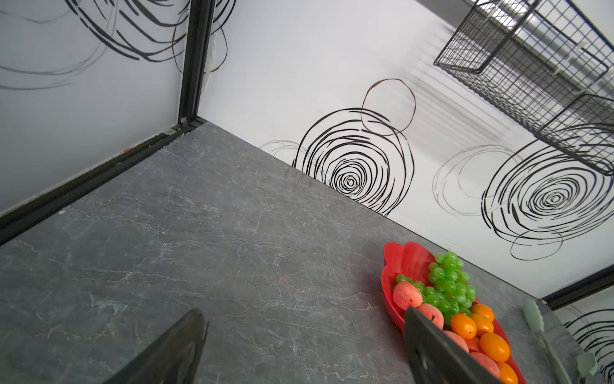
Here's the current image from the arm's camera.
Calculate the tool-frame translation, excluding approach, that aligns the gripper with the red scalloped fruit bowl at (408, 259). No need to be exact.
right: 21cm and down: 21cm

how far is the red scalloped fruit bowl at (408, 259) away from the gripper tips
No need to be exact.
40cm

